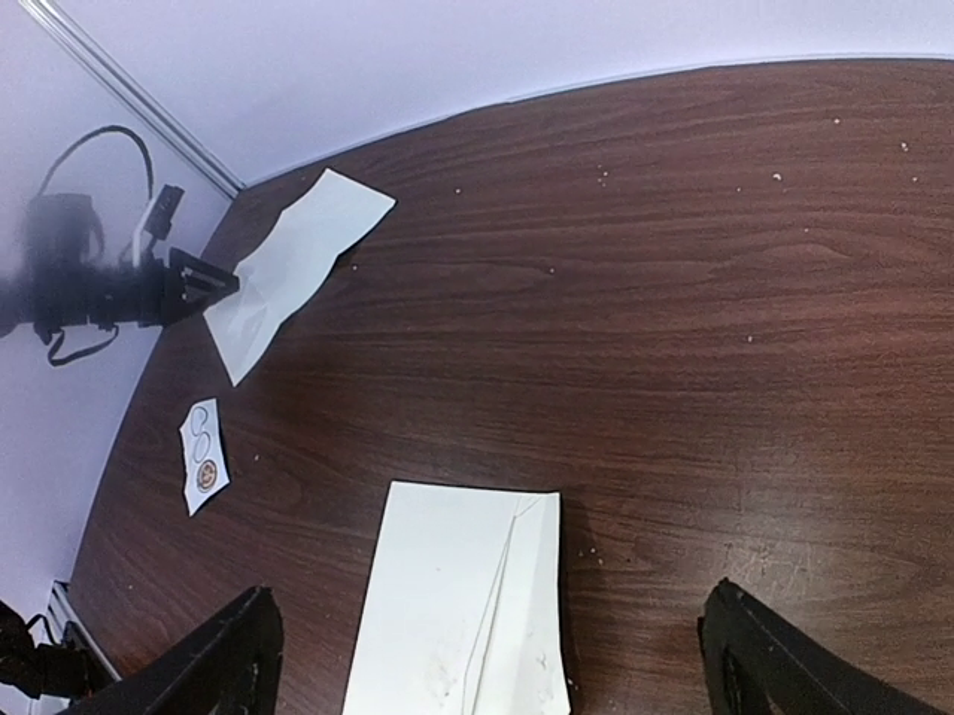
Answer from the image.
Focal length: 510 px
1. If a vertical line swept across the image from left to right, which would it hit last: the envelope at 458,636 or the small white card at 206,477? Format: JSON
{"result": "the envelope"}
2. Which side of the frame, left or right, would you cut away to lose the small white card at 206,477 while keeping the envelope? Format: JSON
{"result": "left"}
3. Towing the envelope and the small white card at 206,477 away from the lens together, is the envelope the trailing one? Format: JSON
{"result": "yes"}
